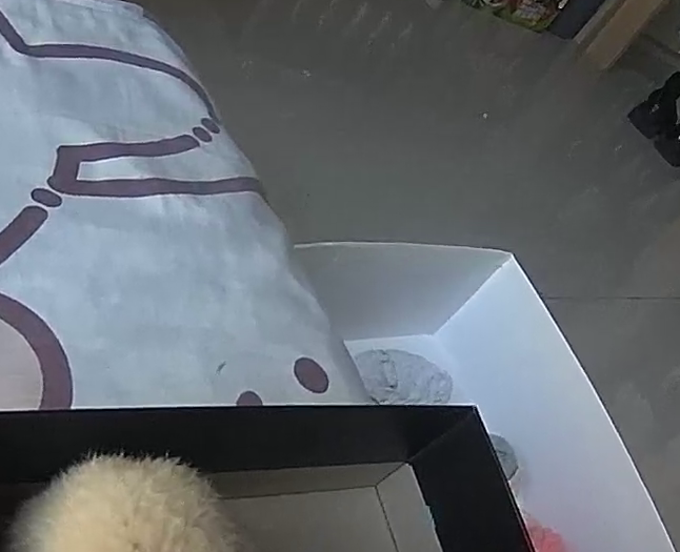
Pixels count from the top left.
Operator: What's the depth of point <437, 447> in this frame?
[A] 31.5 centimetres [B] 46.5 centimetres [C] 21.3 centimetres [D] 14.4 centimetres
Robot: A
Operator: Depth reading at point <56, 387>?
[A] 28.2 centimetres [B] 18.7 centimetres [C] 12.4 centimetres
Robot: A
Operator: How far off is point <262, 537> from point <624, 146>?
[A] 144.6 centimetres [B] 278.0 centimetres [C] 534.6 centimetres
Robot: A
Operator: Depth to point <14, 363>, please.
[A] 27.8 centimetres [B] 45.1 centimetres [C] 73.0 centimetres
Robot: A
Operator: i need the depth for point <137, 82>
[A] 29.5 centimetres [B] 44.5 centimetres [C] 19.5 centimetres
Robot: B
Operator: From this vantage point, how far off is point <262, 537>?
[A] 28.8 centimetres [B] 16.3 centimetres [C] 9.3 centimetres [D] 5.2 centimetres
Robot: A
Operator: Estimate depth: point <50, 473>.
[A] 9.8 centimetres [B] 20.7 centimetres
Robot: B
Operator: What is the distance between the camera and point <624, 146>?
[A] 383.2 centimetres [B] 242.8 centimetres [C] 97.4 centimetres [D] 153.8 centimetres
Robot: D
